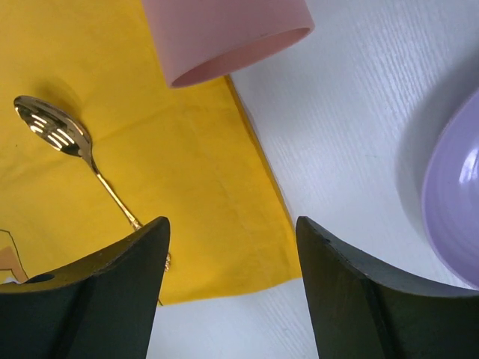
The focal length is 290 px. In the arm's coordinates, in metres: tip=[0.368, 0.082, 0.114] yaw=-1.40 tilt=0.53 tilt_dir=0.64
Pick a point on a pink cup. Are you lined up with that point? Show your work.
Pink cup: pixel (224, 34)
Spot straight below the gripper: (264, 161)
Offset right in the picture ≈ -0.006 m
Offset up in the picture ≈ 0.086 m
Picture right, in the arm's axes = (cos(yaw), sin(yaw)) = (cos(-1.40), sin(-1.40)) = (0.170, -0.985)
Picture up, in the arm's axes = (-sin(yaw), cos(yaw)) = (0.985, 0.170)
Move = offset right × picture right + offset up × picture up = -0.006 × (0.170, -0.985) + 0.086 × (0.985, 0.170) = (0.084, 0.021) m
New position = tip + move = (0.368, 0.082) + (0.084, 0.021) = (0.452, 0.103) m
Distance to move = √(0.084² + 0.021²) = 0.087 m
Lined up (within 0.02 m)? 0.087 ≥ 0.02, so no
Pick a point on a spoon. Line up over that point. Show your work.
Spoon: pixel (56, 133)
Spot straight below the gripper: (264, 161)
Offset right in the picture ≈ -0.173 m
Offset up in the picture ≈ 0.016 m
Picture right, in the arm's axes = (cos(yaw), sin(yaw)) = (cos(-1.40), sin(-1.40)) = (0.170, -0.985)
Picture up, in the arm's axes = (-sin(yaw), cos(yaw)) = (0.985, 0.170)
Move = offset right × picture right + offset up × picture up = -0.173 × (0.170, -0.985) + 0.016 × (0.985, 0.170) = (-0.014, 0.173) m
New position = tip + move = (0.368, 0.082) + (-0.014, 0.173) = (0.354, 0.255) m
Distance to move = √((-0.014)² + 0.173²) = 0.174 m
Lined up before the move (within 0.02 m)? 0.174 ≥ 0.02, so no
